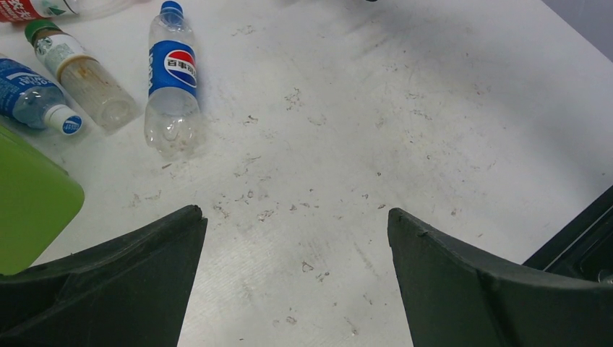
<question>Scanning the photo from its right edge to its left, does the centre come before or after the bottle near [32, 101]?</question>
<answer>before</answer>
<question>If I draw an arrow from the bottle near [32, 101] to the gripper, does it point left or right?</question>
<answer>right</answer>
